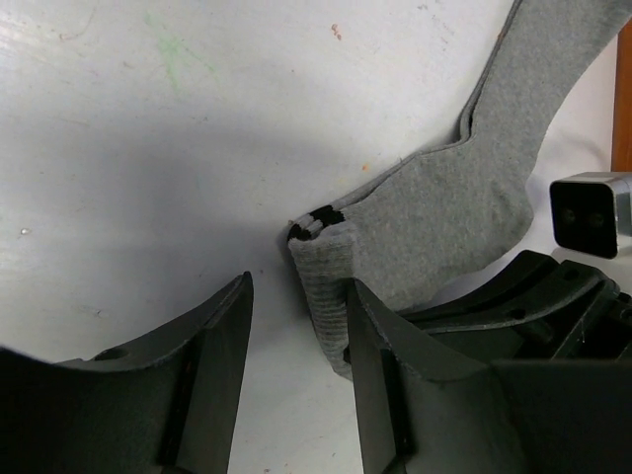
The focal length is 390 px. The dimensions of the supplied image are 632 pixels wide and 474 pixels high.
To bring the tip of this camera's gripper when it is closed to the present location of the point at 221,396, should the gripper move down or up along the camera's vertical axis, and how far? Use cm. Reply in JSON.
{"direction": "down", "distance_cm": 2.4}

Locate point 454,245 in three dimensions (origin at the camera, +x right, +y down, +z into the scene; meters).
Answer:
(0.078, 0.003, 0.214)

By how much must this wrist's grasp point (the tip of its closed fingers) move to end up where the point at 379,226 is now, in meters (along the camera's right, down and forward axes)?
(0.036, -0.024, 0.028)

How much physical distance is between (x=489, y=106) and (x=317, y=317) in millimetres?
143

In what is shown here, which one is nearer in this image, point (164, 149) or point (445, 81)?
point (164, 149)

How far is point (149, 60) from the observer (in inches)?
4.51

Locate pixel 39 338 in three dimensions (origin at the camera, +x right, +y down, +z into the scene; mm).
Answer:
(-85, 30, 118)

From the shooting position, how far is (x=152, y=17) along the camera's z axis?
0.367 feet

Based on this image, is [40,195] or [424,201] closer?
[40,195]

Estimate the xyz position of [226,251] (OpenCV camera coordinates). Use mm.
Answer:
(-33, 4, 146)

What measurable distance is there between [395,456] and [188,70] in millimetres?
119

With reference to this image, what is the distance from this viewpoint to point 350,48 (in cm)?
15.2

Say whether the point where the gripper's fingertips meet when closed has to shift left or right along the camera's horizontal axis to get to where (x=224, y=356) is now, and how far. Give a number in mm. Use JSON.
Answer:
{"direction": "left", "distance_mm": 18}

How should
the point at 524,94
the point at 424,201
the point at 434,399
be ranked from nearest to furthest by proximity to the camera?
the point at 434,399, the point at 424,201, the point at 524,94

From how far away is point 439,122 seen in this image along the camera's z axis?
192 millimetres

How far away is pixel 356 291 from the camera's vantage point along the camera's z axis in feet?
0.414

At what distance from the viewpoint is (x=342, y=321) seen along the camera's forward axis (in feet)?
0.540

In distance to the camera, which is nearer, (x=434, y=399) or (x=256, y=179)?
(x=434, y=399)

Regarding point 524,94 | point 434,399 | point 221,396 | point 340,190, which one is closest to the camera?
point 434,399

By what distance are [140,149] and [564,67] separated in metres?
0.244

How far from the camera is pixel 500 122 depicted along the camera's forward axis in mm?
209

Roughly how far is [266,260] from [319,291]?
25 millimetres

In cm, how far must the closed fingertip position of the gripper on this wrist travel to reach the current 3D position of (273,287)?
1.8

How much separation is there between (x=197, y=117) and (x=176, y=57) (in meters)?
0.018

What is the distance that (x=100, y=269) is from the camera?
4.82 inches

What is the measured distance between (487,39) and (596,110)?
149 millimetres

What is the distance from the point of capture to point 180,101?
0.122 metres
